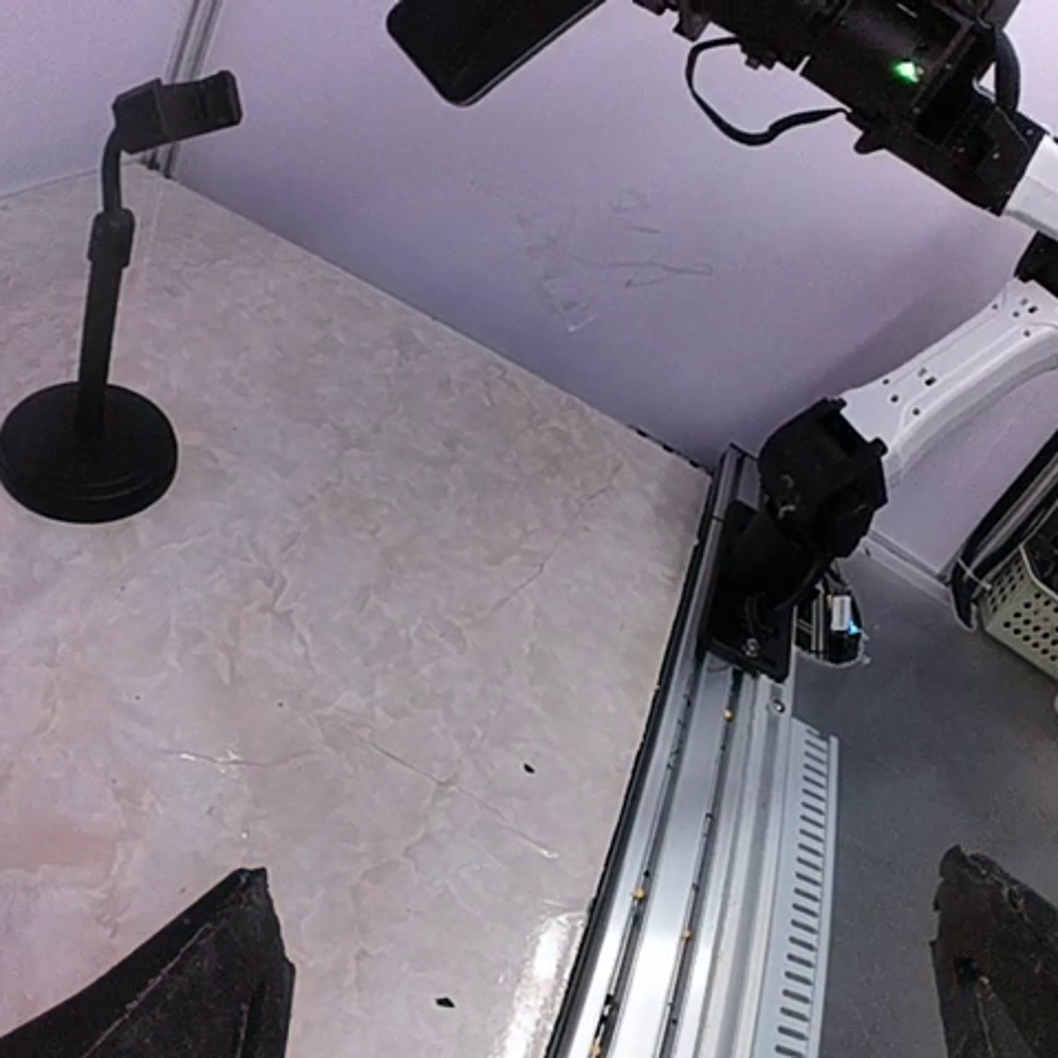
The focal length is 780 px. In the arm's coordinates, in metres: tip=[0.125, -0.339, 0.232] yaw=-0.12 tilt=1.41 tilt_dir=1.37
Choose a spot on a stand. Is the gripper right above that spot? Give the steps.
Stand: pixel (84, 452)
Spot straight below the gripper: below the image
Offset right in the image ~ -0.221 m
Offset up in the image ~ 0.277 m
Image right, in the arm's axes = (cos(yaw), sin(yaw)) = (cos(-0.12), sin(-0.12)) = (0.993, -0.120)
Image up, in the arm's axes = (-sin(yaw), cos(yaw)) = (0.120, 0.993)
Move = offset right * image right + offset up * image up = -0.221 * (0.993, -0.120) + 0.277 * (0.120, 0.993) = (-0.186, 0.302) m
Goal = tip + move = (0.125, -0.339) + (-0.186, 0.302) = (-0.061, -0.037) m
Distance to move = sqrt((-0.186)**2 + 0.302**2) = 0.355 m
Lined up (within 0.02 m)? 0.355 >= 0.02, so no
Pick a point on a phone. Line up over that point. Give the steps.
Phone: pixel (468, 45)
Spot straight below the gripper: below the image
Offset right in the image ~ -0.095 m
Offset up in the image ~ 0.341 m
Image right, in the arm's axes = (cos(yaw), sin(yaw)) = (cos(-0.12), sin(-0.12)) = (0.993, -0.120)
Image up, in the arm's axes = (-sin(yaw), cos(yaw)) = (0.120, 0.993)
Move = offset right * image right + offset up * image up = -0.095 * (0.993, -0.120) + 0.341 * (0.120, 0.993) = (-0.053, 0.350) m
Goal = tip + move = (0.125, -0.339) + (-0.053, 0.350) = (0.072, 0.011) m
Distance to move = sqrt((-0.053)**2 + 0.350**2) = 0.354 m
Already lined up (within 0.02 m)? 0.354 >= 0.02, so no
